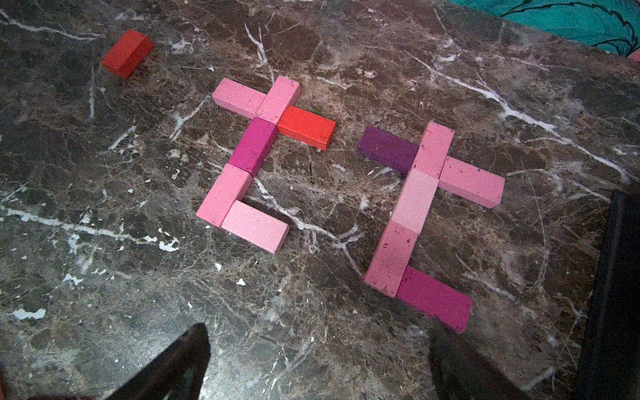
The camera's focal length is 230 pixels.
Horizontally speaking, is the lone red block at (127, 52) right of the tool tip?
no
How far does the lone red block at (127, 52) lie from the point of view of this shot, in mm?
293
